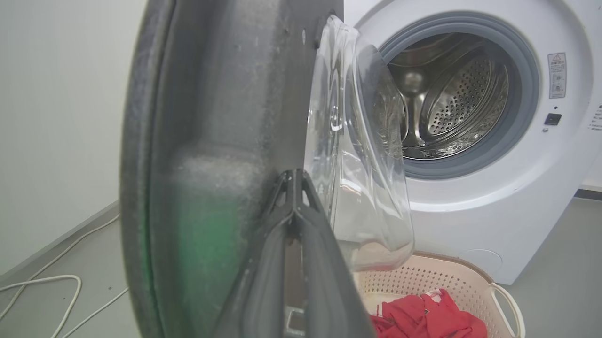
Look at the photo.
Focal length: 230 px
**how far between pixel [554, 92] and pixel [526, 64]
Report lengths in centimeters. Answer in JSON.**
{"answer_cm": 7.9}

**how far between pixel [463, 237] and pixel [486, 43]
Report lengths in centimeters. Answer in JSON.**
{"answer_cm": 44.9}

**how far between pixel [526, 154] and pixel [481, 20]
Report lengths in centimeters. Answer in JSON.**
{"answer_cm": 28.9}

**Am I right that pixel [526, 64] is closer to the camera than pixel [463, 237], or not? Answer in JSON.**
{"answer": true}

**Has pixel [526, 154] got more than 27 centimeters of space between it and the camera? Answer in JSON.**
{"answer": true}

**What's the distance to pixel [481, 20] from the camera position in centimeters? Answer in JSON.**
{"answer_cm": 39.0}

**Give the depth of pixel [554, 92] relative to the camera. Report lengths in centimeters. Answer in JSON.**
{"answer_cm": 40.1}

